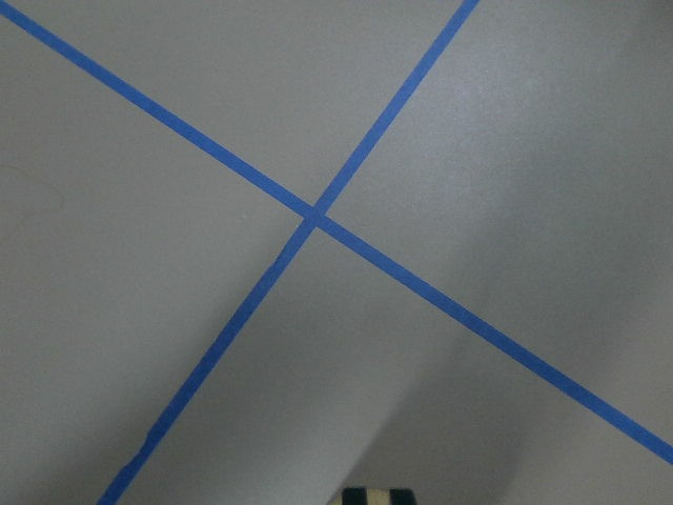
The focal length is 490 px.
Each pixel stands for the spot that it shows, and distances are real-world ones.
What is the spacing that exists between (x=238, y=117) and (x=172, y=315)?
5.92 inches

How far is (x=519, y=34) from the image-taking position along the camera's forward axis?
372mm

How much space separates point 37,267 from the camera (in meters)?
0.338

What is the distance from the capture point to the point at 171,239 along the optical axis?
13.45 inches

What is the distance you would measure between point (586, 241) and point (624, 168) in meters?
0.063

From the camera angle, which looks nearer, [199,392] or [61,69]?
[199,392]

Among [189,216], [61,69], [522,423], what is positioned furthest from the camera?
[61,69]

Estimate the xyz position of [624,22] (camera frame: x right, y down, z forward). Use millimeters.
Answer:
(221, -176, 374)

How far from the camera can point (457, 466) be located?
12.27 inches

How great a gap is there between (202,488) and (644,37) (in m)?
0.455

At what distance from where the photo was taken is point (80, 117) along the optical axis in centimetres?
36.0

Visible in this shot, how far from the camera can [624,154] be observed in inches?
13.89

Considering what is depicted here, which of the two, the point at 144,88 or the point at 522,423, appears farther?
the point at 144,88

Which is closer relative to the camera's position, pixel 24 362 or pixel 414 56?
pixel 24 362

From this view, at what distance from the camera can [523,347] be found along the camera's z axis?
1.069 ft

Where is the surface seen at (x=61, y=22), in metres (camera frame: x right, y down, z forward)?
(-0.214, -0.177, 0.376)

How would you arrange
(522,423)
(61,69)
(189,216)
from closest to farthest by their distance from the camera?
1. (522,423)
2. (189,216)
3. (61,69)

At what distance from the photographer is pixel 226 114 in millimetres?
360

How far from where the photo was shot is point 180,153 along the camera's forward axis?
1.162ft

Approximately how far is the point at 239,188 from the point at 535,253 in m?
0.214

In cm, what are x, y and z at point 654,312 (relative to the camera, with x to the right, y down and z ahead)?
(21.6, 4.2, 33.0)

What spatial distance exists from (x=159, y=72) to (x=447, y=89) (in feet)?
0.712

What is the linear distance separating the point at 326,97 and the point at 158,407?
0.247m
